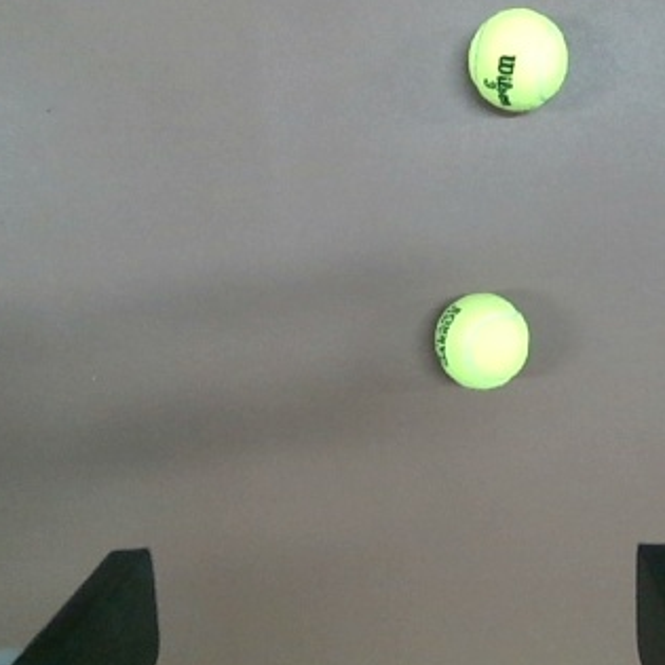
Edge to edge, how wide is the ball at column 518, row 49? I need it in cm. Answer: ~6.5 cm
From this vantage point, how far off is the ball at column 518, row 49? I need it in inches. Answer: ~20.9 in
